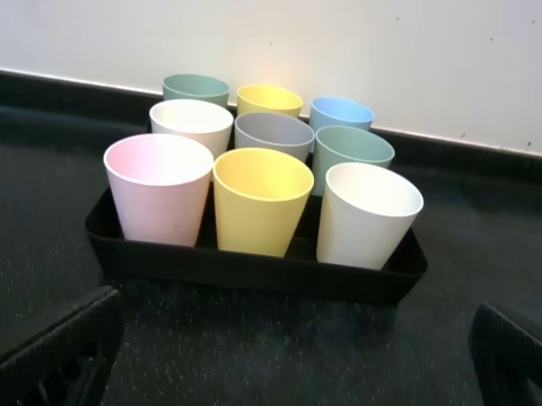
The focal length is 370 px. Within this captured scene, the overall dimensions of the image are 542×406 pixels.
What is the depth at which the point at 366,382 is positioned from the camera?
24.0 cm

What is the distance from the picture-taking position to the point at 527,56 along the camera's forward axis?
0.449m

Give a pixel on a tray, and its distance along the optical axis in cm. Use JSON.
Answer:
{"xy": [252, 271], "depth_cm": 27.4}

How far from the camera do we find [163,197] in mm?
244

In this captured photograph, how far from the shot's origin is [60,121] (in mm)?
480

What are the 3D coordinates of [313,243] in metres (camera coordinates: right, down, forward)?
(0.040, 0.038, 0.348)

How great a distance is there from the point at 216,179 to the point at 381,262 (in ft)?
0.468

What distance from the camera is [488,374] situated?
8.7 cm

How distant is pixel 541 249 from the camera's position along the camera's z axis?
0.406 metres

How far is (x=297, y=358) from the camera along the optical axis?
9.75 inches

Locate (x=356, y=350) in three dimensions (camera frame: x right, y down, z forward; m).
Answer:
(0.061, 0.106, 0.260)

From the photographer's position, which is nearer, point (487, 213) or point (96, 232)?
point (96, 232)

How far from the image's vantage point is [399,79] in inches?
18.33

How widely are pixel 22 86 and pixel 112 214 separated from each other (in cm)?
29.9

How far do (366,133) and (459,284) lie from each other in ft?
0.559

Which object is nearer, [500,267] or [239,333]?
[239,333]

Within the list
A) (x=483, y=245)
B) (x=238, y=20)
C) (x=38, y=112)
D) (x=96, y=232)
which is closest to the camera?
(x=96, y=232)

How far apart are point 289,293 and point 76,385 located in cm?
21.8
